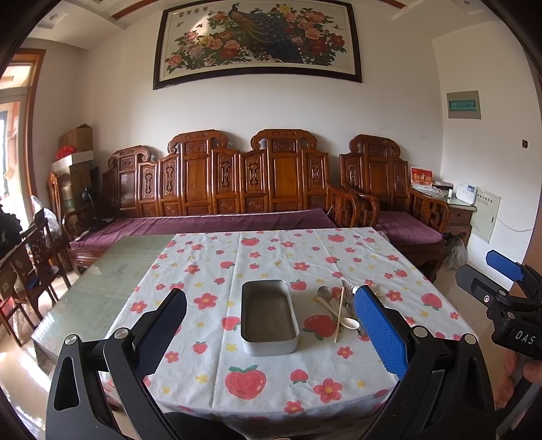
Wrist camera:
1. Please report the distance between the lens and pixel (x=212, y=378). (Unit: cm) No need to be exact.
33 centimetres
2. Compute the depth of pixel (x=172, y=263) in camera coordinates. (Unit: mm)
728 millimetres
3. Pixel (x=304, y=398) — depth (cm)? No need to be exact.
29 centimetres
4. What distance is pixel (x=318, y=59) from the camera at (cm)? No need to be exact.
127 centimetres
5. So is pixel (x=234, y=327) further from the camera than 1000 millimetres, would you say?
no
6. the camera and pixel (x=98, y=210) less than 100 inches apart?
yes
